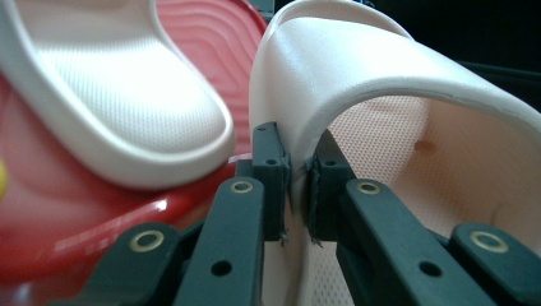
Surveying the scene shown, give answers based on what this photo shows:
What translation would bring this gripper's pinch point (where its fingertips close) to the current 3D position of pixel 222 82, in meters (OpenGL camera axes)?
(-0.050, 0.062, -0.152)

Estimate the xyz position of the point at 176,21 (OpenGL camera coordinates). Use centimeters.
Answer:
(-9.7, 13.7, -28.4)

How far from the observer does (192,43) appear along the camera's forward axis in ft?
0.896

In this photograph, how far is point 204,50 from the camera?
275 mm

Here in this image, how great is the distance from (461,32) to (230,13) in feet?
2.819

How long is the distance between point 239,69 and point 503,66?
3.135 feet

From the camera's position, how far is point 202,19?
0.304 m

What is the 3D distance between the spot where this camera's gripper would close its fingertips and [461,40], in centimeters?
104.4

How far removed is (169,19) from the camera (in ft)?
0.917

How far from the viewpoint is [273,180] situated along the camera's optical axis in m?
0.081

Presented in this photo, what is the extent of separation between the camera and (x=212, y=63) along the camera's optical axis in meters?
0.269

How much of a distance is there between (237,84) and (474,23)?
36.05 inches

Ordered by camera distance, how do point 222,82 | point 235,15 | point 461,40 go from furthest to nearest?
1. point 461,40
2. point 235,15
3. point 222,82

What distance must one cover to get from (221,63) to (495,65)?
0.984 m

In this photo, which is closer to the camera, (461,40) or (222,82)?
(222,82)

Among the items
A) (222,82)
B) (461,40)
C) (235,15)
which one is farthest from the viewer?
(461,40)

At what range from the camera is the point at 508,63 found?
0.847 metres

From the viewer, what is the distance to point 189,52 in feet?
0.865

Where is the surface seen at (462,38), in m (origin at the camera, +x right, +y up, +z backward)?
(0.611, 0.365, -0.874)

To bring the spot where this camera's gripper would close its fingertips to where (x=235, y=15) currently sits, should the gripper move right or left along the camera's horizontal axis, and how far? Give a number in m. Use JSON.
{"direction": "left", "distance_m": 0.048}

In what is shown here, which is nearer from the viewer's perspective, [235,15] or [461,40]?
[235,15]

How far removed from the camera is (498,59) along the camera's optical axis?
2.820ft

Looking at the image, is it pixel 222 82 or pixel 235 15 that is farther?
pixel 235 15

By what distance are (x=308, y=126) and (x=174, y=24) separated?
0.829 ft

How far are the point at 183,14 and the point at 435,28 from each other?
880mm

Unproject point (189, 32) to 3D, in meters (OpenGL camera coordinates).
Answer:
(-0.083, 0.124, -0.282)
